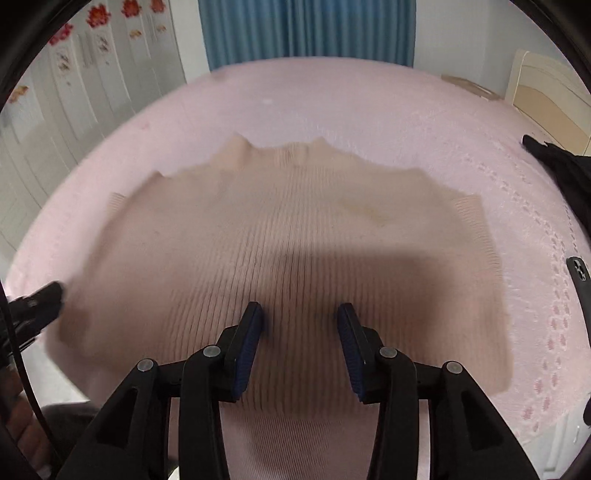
(1) Does the surface at (267,444) lie beyond 0.05 m of the camera?
Solution: Yes
(2) how far between the surface at (267,444) and the surface at (445,326)
[metres]
Solution: Approximately 0.120 m.
(3) what's the real distance the surface at (198,237) to the surface at (324,383)
[metres]
Solution: About 0.129 m, straight-line.
